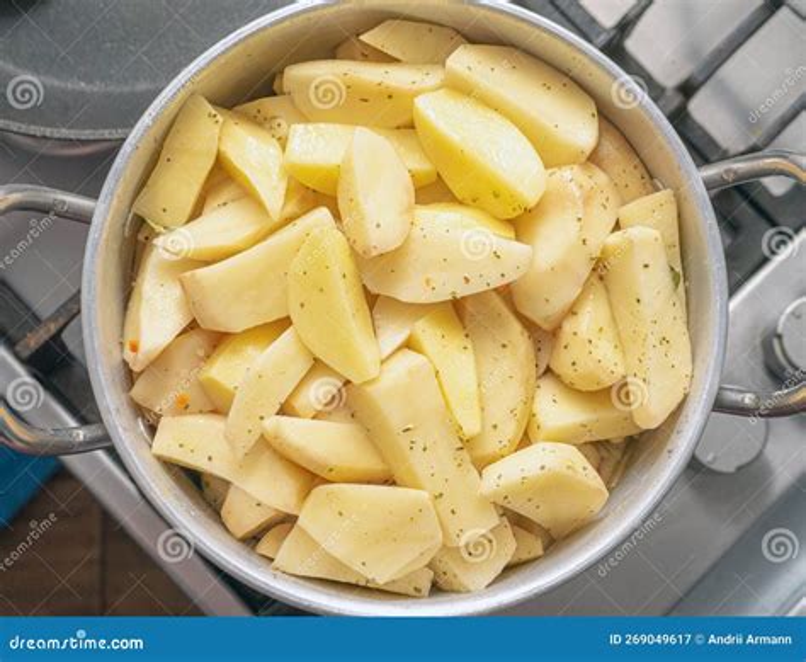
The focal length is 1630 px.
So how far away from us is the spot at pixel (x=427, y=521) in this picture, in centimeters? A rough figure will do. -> 59
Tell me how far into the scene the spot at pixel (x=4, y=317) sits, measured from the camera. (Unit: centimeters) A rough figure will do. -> 70
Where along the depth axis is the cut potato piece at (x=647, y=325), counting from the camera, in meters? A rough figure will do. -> 0.60
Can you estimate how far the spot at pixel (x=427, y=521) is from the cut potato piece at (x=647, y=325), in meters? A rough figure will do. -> 0.11
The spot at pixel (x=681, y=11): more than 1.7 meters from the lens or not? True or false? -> False
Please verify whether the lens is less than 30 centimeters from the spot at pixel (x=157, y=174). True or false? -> False
